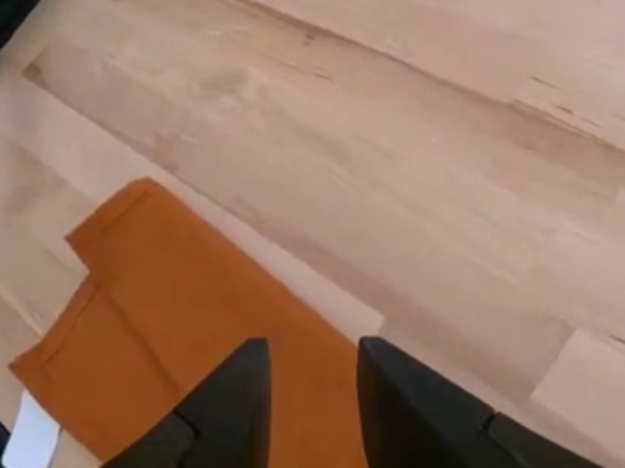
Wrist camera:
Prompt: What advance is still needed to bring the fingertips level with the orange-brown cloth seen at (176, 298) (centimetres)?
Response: 22.6 centimetres

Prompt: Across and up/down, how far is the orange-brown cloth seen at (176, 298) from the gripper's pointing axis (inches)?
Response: left by 2.6 inches; down by 3.5 inches

